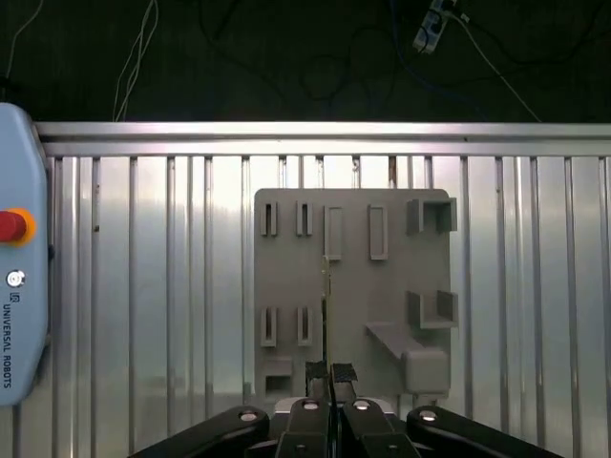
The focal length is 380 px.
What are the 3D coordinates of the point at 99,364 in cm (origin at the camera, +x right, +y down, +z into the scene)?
(-21.4, 13.6, 39.3)

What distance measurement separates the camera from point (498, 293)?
16.14 inches

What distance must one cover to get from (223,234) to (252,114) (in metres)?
0.921

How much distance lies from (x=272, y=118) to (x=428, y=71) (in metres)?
0.548

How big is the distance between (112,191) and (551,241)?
481 millimetres

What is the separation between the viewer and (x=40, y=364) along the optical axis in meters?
0.389

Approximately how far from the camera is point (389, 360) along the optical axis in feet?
1.300

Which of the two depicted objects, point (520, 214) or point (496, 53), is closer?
point (520, 214)

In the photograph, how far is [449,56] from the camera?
1268 mm

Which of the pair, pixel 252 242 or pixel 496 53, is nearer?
pixel 252 242

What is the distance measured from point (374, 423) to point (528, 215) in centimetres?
39.1

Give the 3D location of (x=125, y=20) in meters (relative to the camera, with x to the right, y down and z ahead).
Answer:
(-0.590, -0.710, 1.238)

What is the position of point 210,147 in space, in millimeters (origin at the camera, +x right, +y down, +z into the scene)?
(-100, -94, 405)

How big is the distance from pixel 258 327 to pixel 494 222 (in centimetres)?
27.8

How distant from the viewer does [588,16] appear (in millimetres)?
1295

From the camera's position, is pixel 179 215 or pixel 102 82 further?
pixel 102 82

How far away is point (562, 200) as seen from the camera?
16.39 inches

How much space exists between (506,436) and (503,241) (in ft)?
1.178

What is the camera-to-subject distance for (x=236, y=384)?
397mm

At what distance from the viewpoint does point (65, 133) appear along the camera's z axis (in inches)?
15.66

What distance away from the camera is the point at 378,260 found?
39.9 cm
